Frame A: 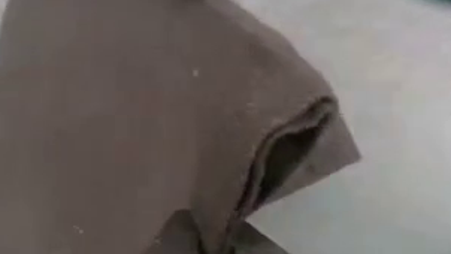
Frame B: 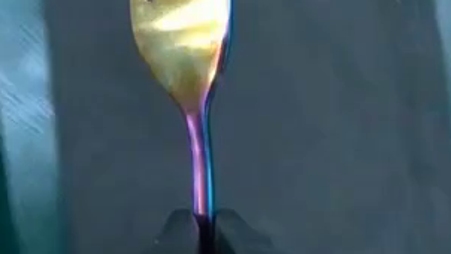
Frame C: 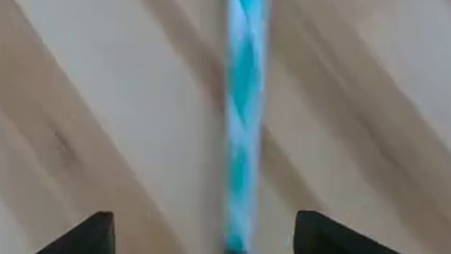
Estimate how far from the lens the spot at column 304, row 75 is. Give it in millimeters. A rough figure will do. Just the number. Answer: 167
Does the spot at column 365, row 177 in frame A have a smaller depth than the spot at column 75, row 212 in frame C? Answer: No.
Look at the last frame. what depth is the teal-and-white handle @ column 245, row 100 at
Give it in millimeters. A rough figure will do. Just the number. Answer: 155
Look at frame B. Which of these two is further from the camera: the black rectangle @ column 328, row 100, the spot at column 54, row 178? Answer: black rectangle @ column 328, row 100
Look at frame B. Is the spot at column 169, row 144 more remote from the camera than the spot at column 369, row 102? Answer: No.
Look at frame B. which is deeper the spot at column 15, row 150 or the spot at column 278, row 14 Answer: spot at column 278, row 14
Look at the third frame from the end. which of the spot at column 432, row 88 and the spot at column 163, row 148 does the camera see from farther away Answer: spot at column 432, row 88
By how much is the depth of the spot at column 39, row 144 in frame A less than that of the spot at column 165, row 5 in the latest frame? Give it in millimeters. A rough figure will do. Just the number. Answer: 33
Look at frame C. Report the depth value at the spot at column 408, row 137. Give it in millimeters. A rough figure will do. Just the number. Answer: 166
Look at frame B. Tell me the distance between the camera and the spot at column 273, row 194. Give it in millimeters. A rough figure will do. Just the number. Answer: 161
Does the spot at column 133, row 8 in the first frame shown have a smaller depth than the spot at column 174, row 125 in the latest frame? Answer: Yes.
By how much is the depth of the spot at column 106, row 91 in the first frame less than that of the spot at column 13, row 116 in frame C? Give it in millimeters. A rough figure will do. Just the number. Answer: 21
